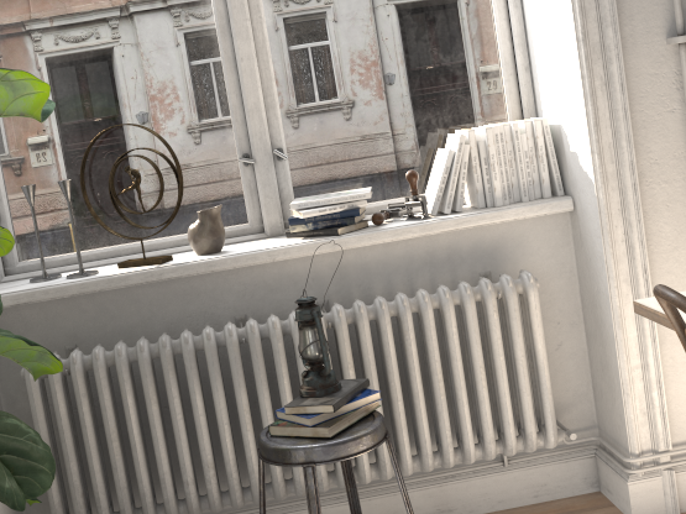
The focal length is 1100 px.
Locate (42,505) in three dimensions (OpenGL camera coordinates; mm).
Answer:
(-902, -747, -3298)

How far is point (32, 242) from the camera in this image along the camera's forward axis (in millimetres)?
3428

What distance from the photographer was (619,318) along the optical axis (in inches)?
124

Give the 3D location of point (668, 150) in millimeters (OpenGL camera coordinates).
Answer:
(920, 303, -3108)

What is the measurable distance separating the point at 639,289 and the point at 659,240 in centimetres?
15

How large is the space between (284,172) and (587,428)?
125 centimetres

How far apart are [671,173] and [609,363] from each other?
1.92ft

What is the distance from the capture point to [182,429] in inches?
123

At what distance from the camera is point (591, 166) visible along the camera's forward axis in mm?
3104

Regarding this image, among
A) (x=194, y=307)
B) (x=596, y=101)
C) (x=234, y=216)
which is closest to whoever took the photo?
(x=596, y=101)

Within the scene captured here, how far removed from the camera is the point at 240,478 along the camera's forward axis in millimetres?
3359

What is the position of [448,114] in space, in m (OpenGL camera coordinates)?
(0.34, 0.46, -3.54)

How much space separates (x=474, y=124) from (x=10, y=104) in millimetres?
1611

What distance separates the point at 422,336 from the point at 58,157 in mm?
1256

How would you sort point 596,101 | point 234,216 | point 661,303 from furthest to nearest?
point 234,216, point 596,101, point 661,303

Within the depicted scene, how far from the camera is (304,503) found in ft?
11.1

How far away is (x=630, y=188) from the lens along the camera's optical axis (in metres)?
3.08

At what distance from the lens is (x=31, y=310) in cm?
322

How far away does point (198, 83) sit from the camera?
343 cm

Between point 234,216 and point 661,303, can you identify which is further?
point 234,216

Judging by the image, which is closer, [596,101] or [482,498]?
[596,101]

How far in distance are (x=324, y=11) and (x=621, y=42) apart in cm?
95
